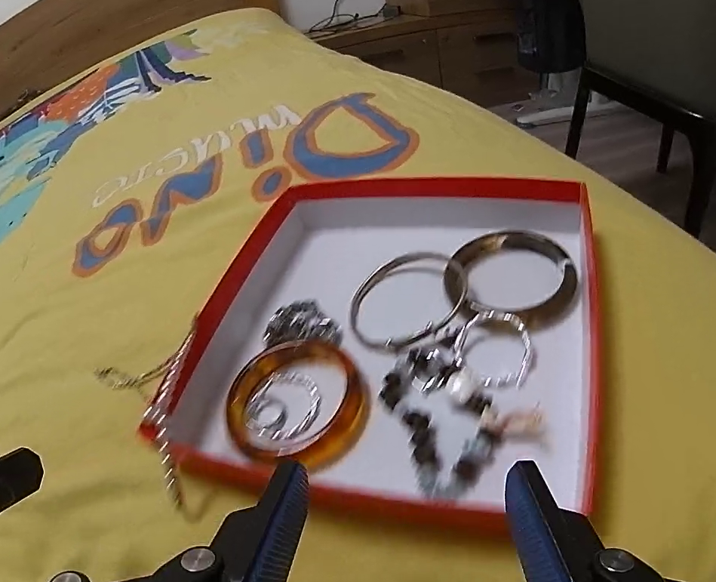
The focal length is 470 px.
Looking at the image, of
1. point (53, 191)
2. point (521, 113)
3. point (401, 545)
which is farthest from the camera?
point (521, 113)

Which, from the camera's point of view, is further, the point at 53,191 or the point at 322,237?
the point at 53,191

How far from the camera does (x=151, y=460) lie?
0.223 metres

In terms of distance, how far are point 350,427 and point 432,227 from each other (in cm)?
15.4

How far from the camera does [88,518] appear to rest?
0.202 metres

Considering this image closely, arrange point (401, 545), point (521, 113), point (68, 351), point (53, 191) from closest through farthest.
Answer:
point (401, 545) → point (68, 351) → point (53, 191) → point (521, 113)

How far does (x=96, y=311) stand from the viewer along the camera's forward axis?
1.099ft

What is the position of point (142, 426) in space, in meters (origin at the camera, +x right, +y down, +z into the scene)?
(-0.106, 0.062, 0.201)

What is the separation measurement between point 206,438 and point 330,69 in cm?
66.9

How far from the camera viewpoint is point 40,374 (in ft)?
0.977

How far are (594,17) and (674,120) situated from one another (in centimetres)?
27.9

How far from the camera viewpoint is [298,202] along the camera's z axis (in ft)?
1.087

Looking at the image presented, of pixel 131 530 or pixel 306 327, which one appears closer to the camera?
pixel 131 530

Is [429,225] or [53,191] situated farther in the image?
[53,191]

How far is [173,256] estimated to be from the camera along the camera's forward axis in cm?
36.0

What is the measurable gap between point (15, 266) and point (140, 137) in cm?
32.9

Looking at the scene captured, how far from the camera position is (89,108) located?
1.110m

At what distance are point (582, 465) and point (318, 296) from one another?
18.3 centimetres

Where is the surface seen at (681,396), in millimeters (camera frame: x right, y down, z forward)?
(155, 47, 180)

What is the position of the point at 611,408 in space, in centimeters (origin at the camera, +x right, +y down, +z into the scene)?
(11.5, 5.2, 18.4)

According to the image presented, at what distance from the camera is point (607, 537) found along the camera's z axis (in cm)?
14.0

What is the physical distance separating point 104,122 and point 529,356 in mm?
1040

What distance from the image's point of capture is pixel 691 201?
27.54 inches
